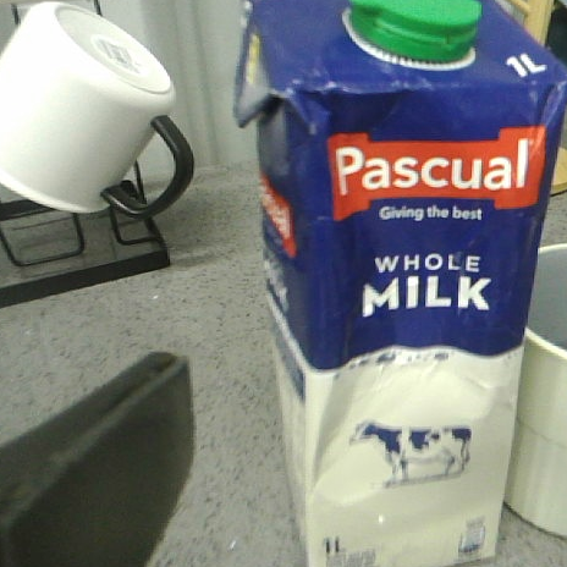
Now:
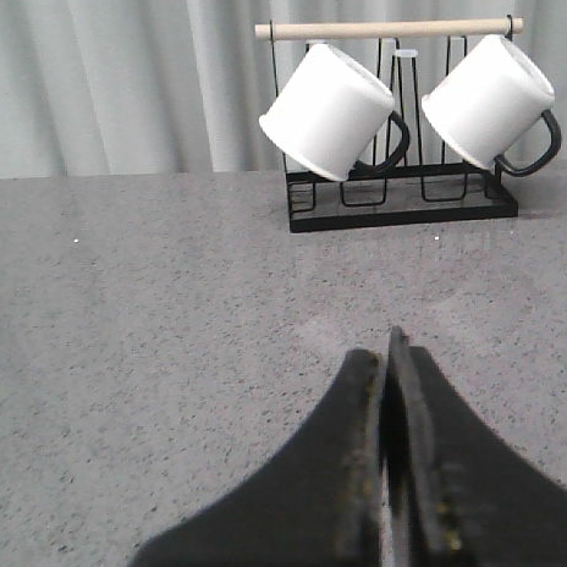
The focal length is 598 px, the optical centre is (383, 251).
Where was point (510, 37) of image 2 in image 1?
[96, 3]
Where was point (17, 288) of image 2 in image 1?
out of view
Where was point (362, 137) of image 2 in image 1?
out of view
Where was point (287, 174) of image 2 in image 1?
out of view
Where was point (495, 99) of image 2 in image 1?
[60, 111]
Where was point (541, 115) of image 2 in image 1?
[152, 126]
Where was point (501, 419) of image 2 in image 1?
out of view
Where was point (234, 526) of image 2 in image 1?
on the gripper
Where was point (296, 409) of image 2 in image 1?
out of view
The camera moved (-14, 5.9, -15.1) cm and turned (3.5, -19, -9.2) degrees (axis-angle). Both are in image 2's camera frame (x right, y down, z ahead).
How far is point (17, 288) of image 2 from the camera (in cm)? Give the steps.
In image 1: out of view, so can't triangulate
Depth ≈ 48.5 cm
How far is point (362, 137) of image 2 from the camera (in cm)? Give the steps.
In image 1: out of view, so can't triangulate
Depth ≈ 52.0 cm
